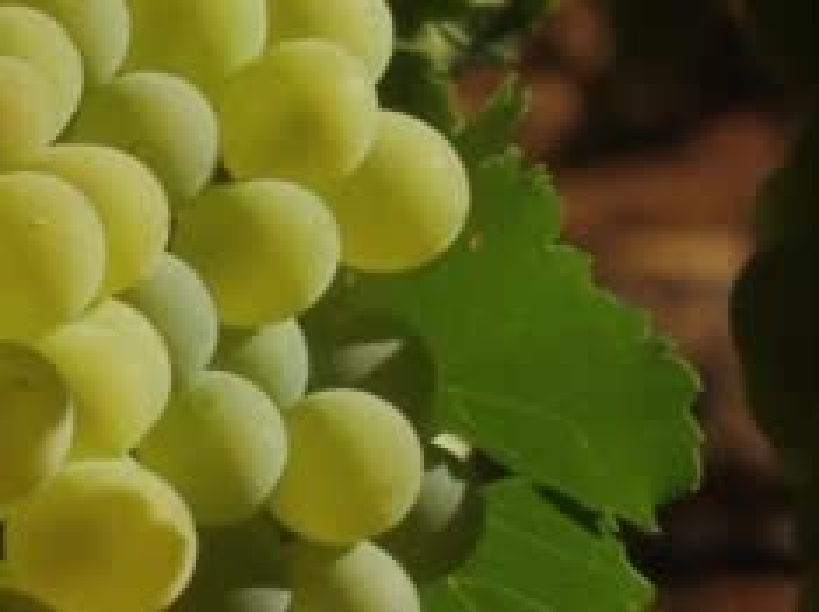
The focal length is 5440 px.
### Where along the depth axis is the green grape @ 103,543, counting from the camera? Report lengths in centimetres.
Roughly 44.4 cm

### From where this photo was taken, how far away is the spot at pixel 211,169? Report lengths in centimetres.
Roughly 47.4 cm

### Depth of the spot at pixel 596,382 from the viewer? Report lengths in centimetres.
Roughly 51.9 cm

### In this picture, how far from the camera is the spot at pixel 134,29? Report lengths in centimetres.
Roughly 48.2 cm

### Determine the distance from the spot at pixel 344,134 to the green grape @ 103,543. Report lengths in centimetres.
Roughly 5.2 cm

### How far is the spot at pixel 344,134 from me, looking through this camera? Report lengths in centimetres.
Roughly 47.8 cm

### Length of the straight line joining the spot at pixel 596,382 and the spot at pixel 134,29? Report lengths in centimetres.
Roughly 6.5 cm

